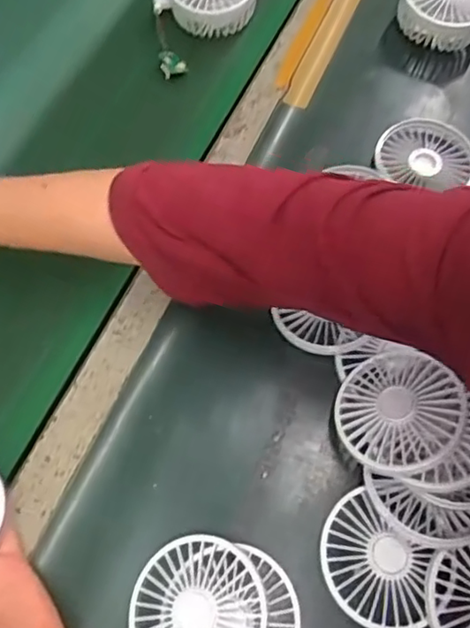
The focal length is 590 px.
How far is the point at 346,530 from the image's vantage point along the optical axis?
0.416 metres

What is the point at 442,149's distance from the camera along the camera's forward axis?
0.534m

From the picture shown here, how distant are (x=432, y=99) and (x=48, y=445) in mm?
463

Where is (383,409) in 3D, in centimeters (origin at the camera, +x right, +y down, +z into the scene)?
(10.1, 6.4, 41.2)

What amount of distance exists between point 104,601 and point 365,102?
17.95 inches

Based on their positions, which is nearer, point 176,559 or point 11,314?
point 176,559

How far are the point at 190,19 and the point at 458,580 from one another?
0.533 meters

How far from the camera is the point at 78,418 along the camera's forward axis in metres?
0.452

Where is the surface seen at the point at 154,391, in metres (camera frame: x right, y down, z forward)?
(-0.061, 0.057, 0.455)

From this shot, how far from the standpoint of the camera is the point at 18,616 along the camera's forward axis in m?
0.371

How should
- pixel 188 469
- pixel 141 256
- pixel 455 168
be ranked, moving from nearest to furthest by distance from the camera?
pixel 141 256, pixel 188 469, pixel 455 168

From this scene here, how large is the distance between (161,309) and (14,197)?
0.459 feet

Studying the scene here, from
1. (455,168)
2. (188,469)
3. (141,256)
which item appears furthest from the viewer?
(455,168)

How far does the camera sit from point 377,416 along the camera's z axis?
1.378 feet

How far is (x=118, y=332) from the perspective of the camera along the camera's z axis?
0.468m

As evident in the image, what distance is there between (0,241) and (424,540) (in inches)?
13.92

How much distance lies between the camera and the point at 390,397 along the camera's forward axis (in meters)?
0.414

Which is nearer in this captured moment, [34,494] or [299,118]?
[34,494]

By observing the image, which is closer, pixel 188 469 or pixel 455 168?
pixel 188 469

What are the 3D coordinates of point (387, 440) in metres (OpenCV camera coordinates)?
(0.104, 0.084, 0.413)

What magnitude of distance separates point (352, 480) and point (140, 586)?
159mm

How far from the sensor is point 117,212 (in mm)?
394

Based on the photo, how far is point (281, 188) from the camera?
0.363 metres
